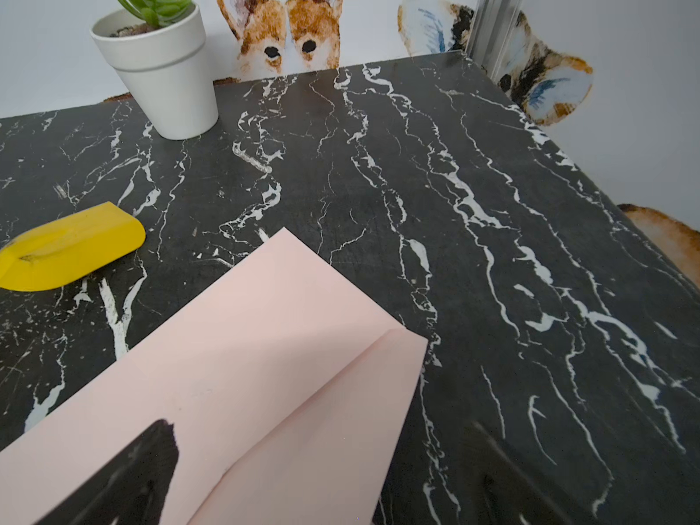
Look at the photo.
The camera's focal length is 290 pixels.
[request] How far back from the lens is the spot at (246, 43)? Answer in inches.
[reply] 13.7 in
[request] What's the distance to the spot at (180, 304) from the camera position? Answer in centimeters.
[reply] 18.1 cm
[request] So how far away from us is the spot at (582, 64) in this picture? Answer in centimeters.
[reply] 31.4 cm
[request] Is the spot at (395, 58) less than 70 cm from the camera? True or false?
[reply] true
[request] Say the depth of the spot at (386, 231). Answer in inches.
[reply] 8.7 in
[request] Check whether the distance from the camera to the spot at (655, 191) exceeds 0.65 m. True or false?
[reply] false
